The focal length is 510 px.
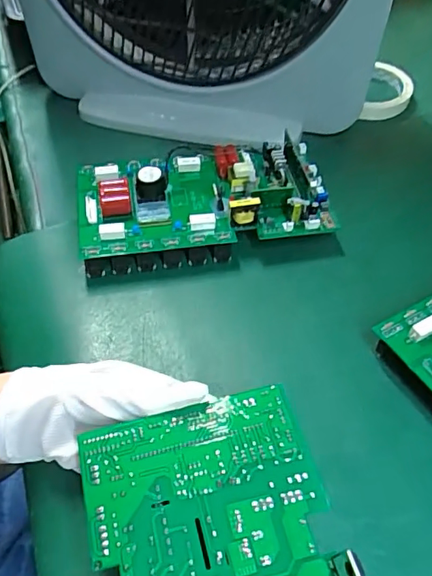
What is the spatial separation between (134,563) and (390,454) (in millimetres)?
198

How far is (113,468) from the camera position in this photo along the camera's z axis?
277 millimetres

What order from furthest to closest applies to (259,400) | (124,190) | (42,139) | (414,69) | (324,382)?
(414,69), (42,139), (124,190), (324,382), (259,400)

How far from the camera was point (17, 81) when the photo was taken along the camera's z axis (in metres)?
0.621

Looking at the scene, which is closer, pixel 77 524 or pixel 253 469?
pixel 253 469

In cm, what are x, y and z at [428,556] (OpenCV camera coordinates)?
(13.1, 16.7, 31.7)

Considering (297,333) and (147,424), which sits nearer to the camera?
(147,424)

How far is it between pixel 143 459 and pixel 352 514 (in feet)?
0.492

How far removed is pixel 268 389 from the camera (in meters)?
0.305

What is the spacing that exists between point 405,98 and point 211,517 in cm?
52.6

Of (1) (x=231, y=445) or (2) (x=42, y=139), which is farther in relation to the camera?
(2) (x=42, y=139)

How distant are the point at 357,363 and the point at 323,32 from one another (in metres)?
0.305

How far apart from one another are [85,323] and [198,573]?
228 millimetres

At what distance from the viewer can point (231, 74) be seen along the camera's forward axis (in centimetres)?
55.3

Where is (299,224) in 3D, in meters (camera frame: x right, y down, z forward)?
(0.071, -0.054, 0.452)

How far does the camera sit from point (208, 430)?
289mm

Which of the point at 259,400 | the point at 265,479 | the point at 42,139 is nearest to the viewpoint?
the point at 265,479

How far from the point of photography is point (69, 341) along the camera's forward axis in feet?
1.350

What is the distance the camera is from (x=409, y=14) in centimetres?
73.7

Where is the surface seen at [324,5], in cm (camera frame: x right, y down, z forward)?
(9.6, -25.2, 47.9)

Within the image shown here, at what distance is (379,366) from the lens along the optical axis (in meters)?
0.402

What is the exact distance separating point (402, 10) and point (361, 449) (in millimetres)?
639

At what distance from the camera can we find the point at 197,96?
563mm
